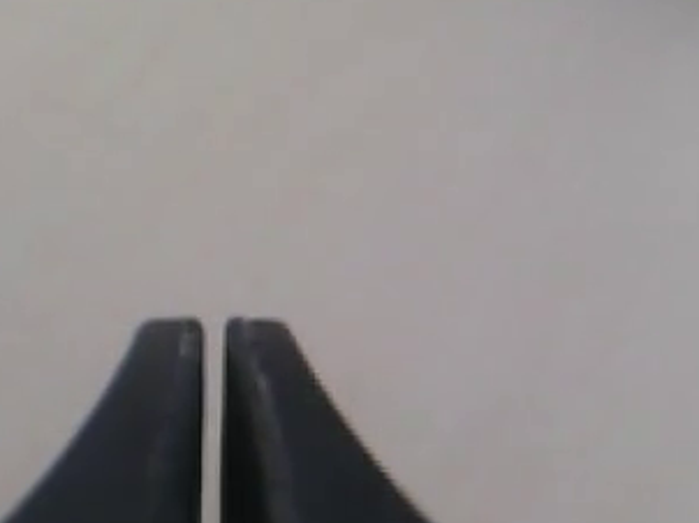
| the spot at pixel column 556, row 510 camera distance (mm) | 474 |
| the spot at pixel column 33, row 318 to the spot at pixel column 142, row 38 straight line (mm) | 166 |
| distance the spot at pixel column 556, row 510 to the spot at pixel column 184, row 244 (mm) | 195 |
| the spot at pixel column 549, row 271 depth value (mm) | 521 |
